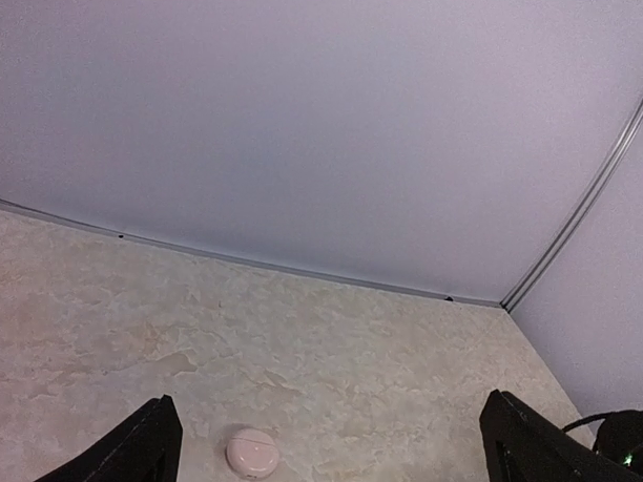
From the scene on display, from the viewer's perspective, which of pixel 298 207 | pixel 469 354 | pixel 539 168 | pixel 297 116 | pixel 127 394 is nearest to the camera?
pixel 127 394

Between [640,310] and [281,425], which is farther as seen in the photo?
[640,310]

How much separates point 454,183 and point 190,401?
21.15 inches

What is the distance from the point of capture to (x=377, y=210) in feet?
2.02

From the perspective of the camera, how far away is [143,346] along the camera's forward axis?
35.6 cm

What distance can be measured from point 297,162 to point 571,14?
0.56 m

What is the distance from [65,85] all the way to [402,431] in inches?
23.85

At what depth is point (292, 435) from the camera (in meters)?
0.35

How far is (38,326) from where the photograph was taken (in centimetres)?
30.1

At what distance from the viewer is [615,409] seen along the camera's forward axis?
0.59m

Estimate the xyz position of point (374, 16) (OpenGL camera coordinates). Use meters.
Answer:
(0.069, 0.293, -0.420)

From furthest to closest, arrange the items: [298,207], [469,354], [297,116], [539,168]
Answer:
[539,168] → [469,354] → [298,207] → [297,116]

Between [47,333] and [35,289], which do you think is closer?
[47,333]

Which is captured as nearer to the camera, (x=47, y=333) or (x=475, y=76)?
(x=47, y=333)

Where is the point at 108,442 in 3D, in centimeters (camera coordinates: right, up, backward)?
(-5.0, -4.7, -6.8)

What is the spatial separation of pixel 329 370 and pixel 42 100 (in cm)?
51.4

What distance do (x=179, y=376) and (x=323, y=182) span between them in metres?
0.34

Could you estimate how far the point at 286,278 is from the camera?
22.51 inches

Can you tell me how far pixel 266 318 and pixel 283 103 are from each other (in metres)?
0.28

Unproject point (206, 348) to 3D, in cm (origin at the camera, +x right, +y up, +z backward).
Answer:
(-13.0, -12.1, -39.5)

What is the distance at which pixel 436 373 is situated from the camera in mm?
536

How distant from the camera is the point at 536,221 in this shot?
0.76 meters

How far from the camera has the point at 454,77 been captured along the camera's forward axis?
50.0 centimetres
